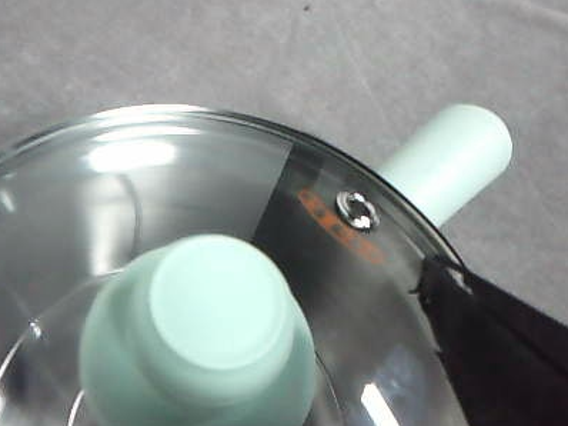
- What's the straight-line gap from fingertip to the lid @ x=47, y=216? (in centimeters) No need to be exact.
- 6 centimeters.
